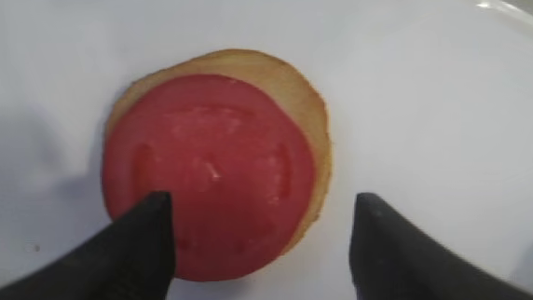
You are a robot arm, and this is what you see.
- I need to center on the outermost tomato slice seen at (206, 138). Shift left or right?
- left
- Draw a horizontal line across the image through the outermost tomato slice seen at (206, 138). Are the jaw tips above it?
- no
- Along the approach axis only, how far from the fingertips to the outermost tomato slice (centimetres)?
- about 5.5 cm
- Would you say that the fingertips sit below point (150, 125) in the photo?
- yes
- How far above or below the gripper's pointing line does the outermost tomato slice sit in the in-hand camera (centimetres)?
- up 0.3 cm
